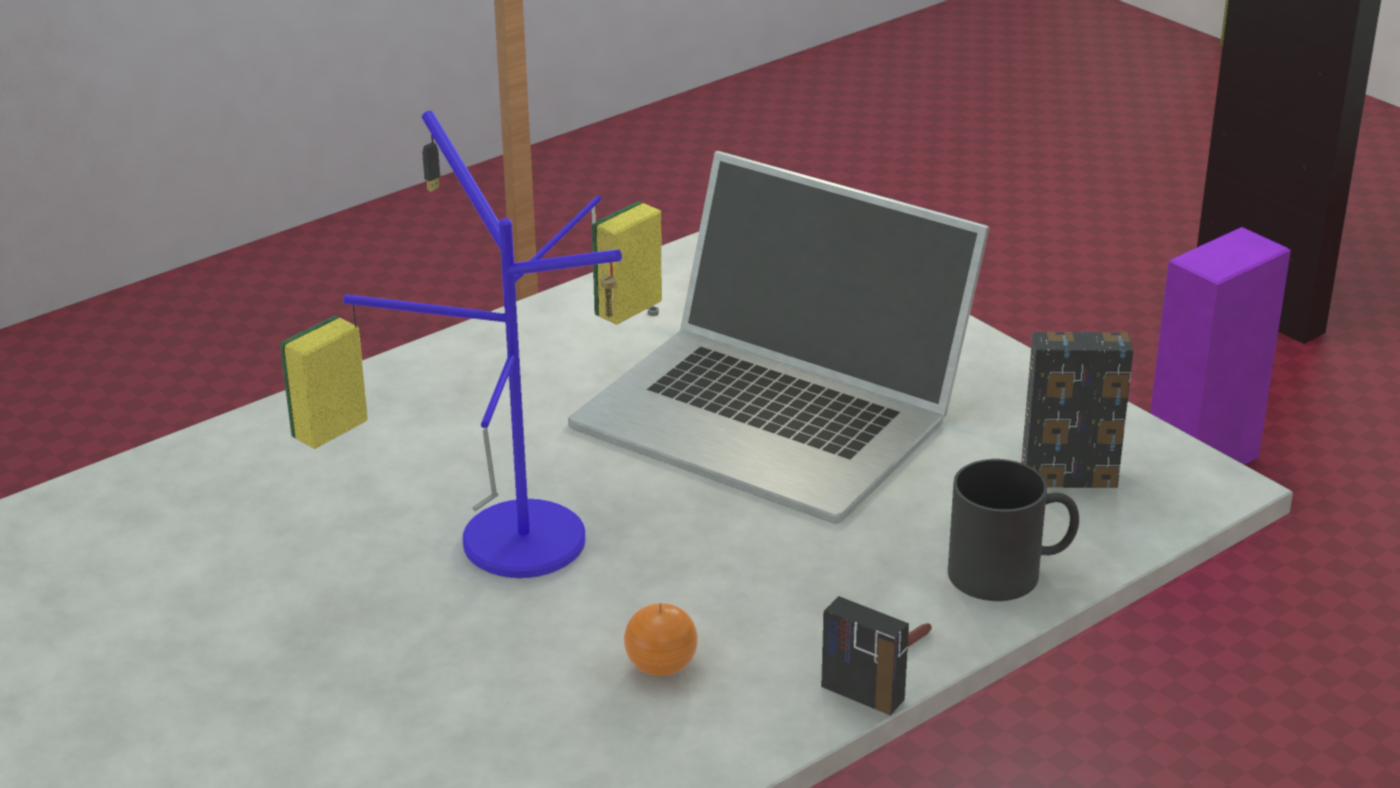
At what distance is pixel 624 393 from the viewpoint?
248.0 cm

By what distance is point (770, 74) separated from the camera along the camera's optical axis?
5.444 m

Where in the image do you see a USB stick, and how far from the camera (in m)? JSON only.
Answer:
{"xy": [431, 165], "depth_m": 2.181}

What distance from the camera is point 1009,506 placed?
2.215 meters

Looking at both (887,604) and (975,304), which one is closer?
(887,604)

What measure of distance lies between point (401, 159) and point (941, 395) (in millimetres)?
2674

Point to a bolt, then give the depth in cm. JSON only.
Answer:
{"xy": [608, 285], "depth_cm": 203.2}

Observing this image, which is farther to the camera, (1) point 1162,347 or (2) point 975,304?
(2) point 975,304

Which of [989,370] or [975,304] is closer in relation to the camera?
[989,370]

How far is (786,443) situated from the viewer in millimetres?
2392

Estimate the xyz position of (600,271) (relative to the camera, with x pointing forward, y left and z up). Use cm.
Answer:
(217.7, 9.8, 12.1)

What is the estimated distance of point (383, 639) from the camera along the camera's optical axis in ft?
6.983

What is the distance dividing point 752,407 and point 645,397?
12.1cm

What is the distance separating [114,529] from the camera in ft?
7.497

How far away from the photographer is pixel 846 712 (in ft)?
6.671

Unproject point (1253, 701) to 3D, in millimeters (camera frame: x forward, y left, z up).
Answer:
(3425, -857, -476)

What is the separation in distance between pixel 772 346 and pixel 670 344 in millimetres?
122

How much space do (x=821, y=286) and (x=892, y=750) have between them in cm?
107.5

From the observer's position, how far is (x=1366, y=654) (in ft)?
11.551
